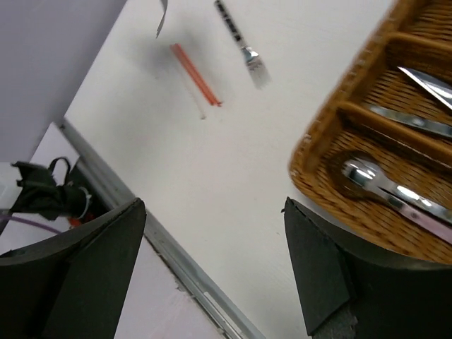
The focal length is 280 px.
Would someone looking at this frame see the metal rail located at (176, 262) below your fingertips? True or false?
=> True
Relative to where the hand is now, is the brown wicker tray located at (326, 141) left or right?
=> Right
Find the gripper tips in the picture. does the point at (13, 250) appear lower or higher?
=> Lower
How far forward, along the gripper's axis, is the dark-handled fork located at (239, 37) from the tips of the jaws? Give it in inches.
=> 15.5 in
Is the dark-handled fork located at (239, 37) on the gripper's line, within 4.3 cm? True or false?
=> False
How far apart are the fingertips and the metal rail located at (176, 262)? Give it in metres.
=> 0.326 m
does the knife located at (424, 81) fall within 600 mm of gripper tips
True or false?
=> True
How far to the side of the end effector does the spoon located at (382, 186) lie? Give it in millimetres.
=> Right 175 mm
